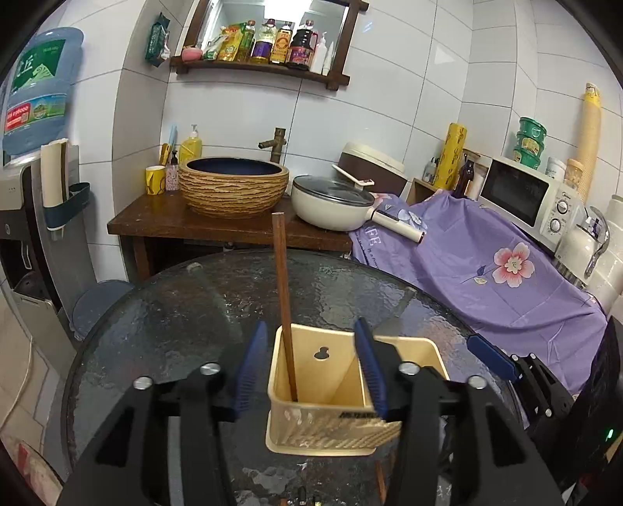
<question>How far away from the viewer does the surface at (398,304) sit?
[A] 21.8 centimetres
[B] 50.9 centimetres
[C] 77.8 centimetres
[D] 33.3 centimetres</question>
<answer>B</answer>
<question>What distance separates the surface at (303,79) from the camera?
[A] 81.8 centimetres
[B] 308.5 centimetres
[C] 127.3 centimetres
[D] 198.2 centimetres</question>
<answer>A</answer>
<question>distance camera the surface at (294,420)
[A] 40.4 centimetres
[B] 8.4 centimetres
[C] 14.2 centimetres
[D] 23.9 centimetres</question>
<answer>C</answer>
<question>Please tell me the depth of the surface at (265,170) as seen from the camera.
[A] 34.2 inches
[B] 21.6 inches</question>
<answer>A</answer>
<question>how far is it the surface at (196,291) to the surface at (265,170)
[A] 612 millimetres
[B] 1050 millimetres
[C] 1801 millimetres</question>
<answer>A</answer>
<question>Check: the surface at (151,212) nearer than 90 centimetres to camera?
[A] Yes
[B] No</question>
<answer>A</answer>
